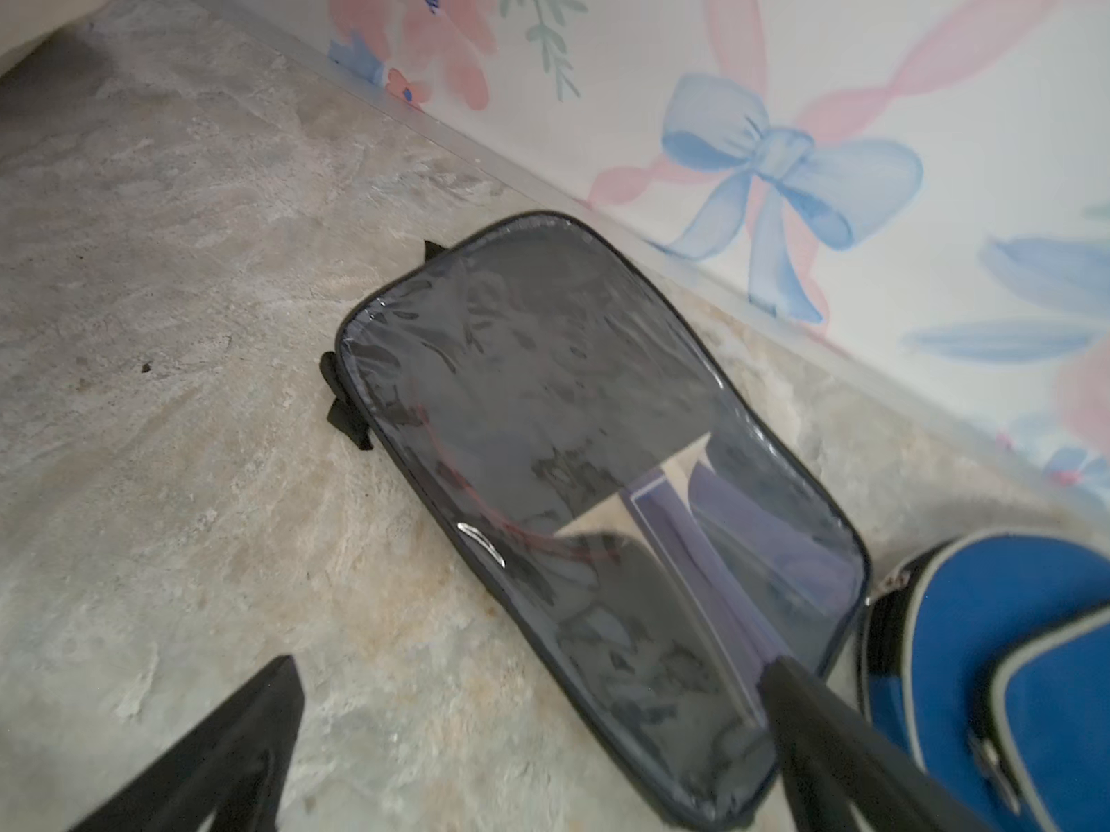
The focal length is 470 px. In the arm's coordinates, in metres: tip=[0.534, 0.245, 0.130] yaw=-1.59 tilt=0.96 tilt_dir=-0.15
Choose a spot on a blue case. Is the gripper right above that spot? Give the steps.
Blue case: at (1057, 697)
Going straight down, the gripper lands at: (498, 681)
Error right in the image ≈ 0.238 m
Error up in the image ≈ -0.003 m
Image right, in the arm's axes = (cos(yaw), sin(yaw)) = (cos(-1.59), sin(-1.59)) = (-0.019, -1.000)
Image up, in the arm's axes = (-sin(yaw), cos(yaw)) = (1.000, -0.019)
Move = error right × image right + error up × image up = 0.238 × (-0.019, -1.000) + (-0.003) × (1.000, -0.019) = (-0.008, -0.238) m
New position = tip + move = (0.534, 0.245) + (-0.008, -0.238) = (0.526, 0.007) m
Distance to move = √((-0.008)² + (-0.238)²) = 0.238 m
Lined up (within 0.02 m)? 0.238 ≥ 0.02, so no
